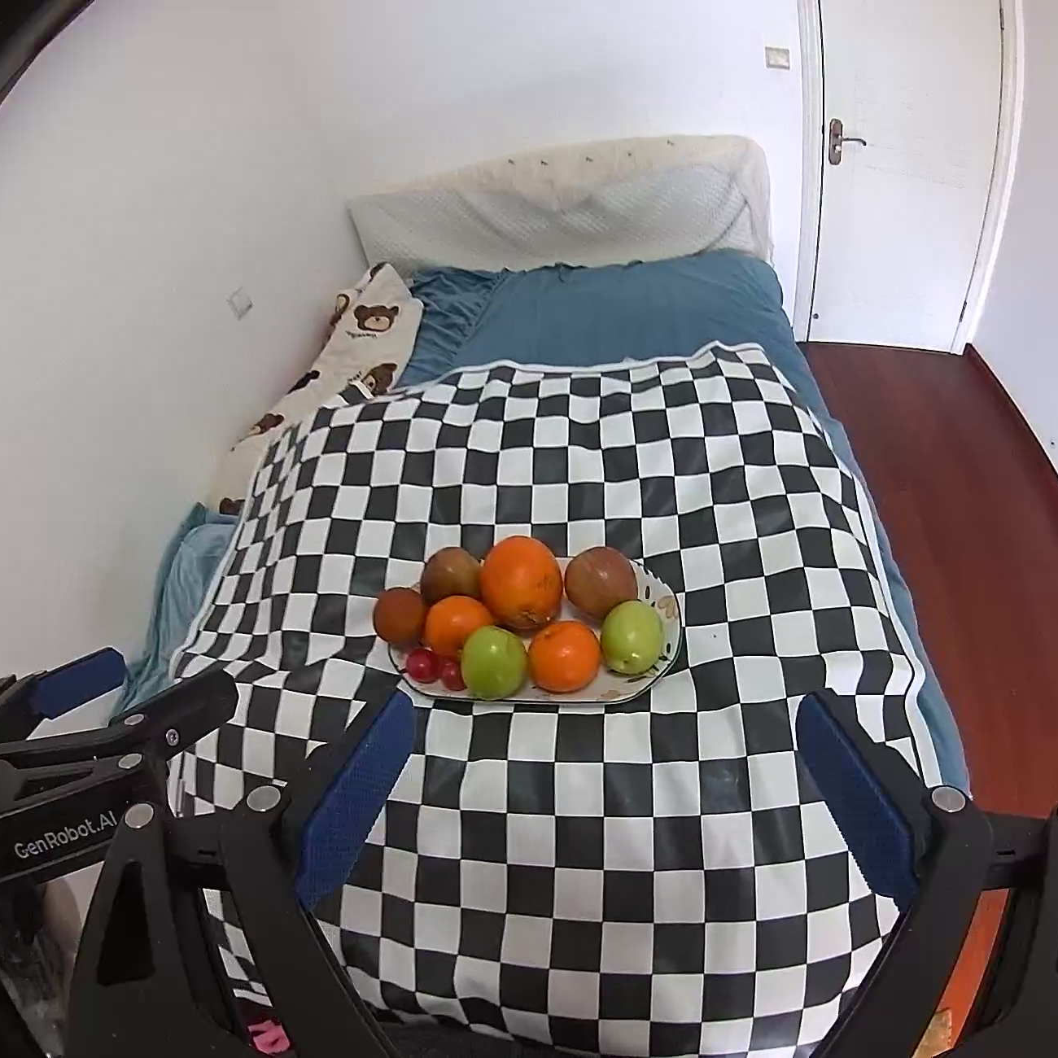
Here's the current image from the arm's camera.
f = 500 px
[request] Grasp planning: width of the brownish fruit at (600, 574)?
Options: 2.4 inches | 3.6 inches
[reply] 2.4 inches
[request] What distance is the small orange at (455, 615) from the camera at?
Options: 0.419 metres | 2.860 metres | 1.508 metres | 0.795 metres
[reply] 0.419 metres
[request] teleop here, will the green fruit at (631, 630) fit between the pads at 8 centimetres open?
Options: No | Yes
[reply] Yes
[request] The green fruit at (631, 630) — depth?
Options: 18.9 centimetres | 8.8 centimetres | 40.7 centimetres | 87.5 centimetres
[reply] 40.7 centimetres
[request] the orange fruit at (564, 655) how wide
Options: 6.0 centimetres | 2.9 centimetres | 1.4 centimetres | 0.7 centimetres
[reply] 6.0 centimetres
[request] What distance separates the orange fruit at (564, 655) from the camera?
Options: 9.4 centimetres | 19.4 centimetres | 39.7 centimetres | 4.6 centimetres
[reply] 39.7 centimetres
